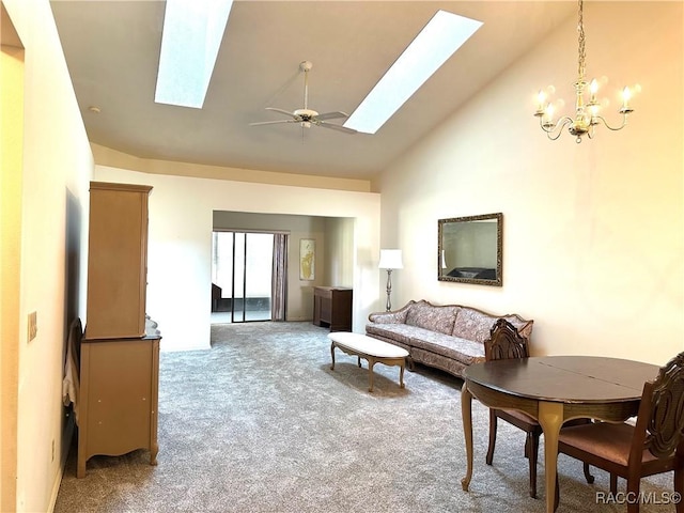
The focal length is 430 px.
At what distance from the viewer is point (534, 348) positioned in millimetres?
4789

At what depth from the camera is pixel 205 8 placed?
14.3 ft

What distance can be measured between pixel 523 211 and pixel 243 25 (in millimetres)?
3578

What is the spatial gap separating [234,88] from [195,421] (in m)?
3.64

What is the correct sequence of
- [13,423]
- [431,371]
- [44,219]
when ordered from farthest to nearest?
[431,371], [44,219], [13,423]

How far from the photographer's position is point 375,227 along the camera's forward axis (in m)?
7.95

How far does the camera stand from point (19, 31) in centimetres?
147

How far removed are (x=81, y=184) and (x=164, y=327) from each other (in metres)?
3.00

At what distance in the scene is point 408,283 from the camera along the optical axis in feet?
23.2

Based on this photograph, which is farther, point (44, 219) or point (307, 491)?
point (307, 491)

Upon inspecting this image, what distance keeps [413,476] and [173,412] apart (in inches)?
87.6

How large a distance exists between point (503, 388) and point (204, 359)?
15.2ft

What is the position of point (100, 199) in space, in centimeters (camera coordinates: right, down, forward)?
(-154, -37, 275)

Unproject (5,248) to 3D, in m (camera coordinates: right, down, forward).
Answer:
(-1.18, -0.03, 1.51)

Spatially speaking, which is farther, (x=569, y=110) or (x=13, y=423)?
(x=569, y=110)

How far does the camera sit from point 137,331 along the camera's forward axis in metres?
2.83

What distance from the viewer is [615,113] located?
3.95 meters

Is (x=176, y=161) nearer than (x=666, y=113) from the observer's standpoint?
No

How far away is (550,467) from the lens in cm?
208

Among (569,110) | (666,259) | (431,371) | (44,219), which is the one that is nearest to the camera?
(44,219)

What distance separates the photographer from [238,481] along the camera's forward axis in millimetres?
2656

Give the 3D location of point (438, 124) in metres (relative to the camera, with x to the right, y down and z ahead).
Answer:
(1.42, -1.93, 6.30)

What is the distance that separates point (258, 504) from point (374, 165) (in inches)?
239
